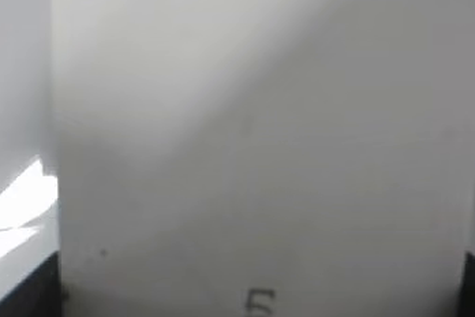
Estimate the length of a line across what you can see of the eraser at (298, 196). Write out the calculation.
True span ~ 6.0 cm
Endpoints: (60, 196), (472, 196)
Span in pixels = 472 - 60 = 412 px
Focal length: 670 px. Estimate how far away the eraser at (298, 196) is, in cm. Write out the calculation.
Depth = focal length * true span / span in pixels = 670 * 6.0 / 412 = 9.8 cm
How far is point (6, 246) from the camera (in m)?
0.15
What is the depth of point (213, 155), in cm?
9.5
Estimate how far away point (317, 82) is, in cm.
9.3
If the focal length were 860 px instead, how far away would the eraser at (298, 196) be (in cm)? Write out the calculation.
Depth = focal length * true span / span in pixels = 860 * 6.0 / 412 = 12.5 cm
